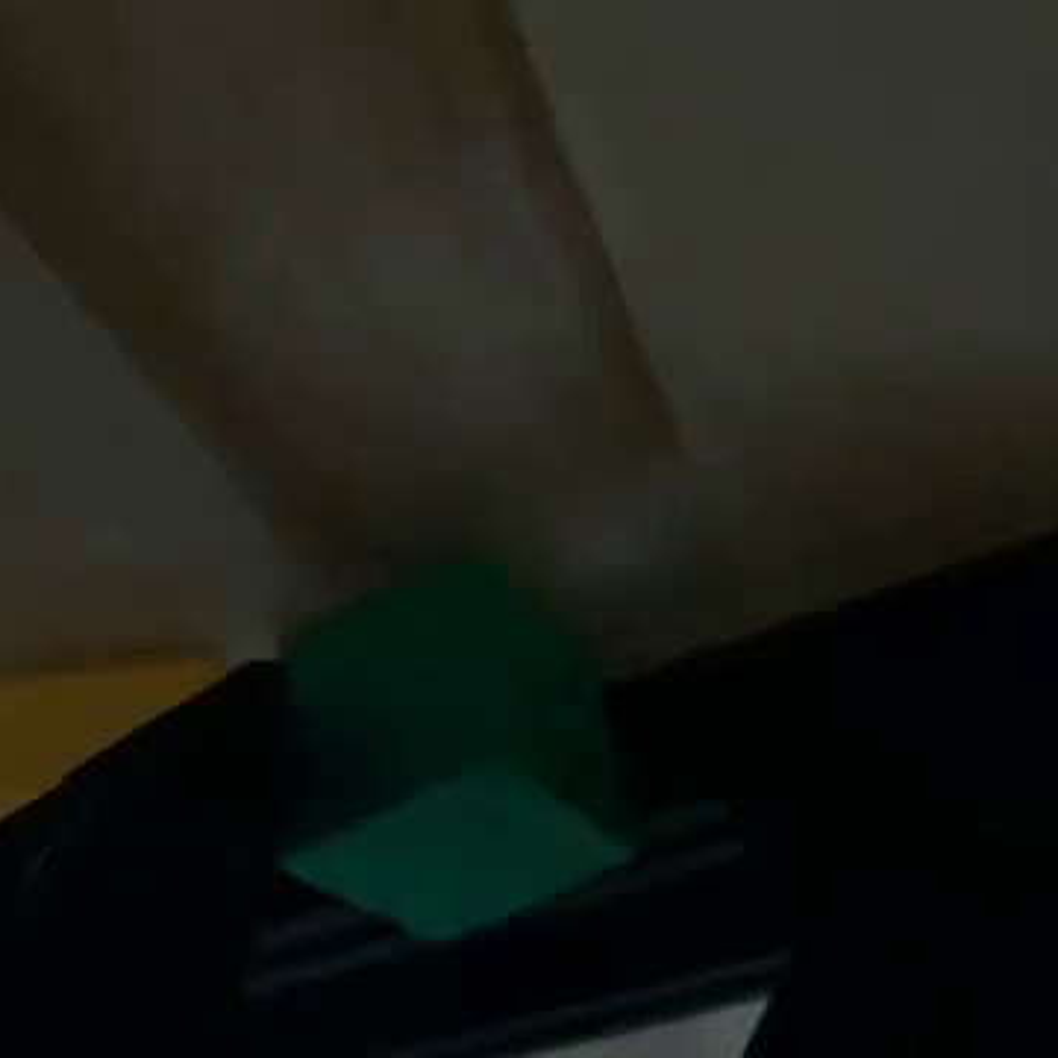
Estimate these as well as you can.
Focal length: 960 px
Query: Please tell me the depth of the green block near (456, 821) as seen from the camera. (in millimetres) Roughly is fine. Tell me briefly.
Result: That's 103 millimetres.
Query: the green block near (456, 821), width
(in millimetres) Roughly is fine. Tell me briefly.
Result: 37 millimetres wide.
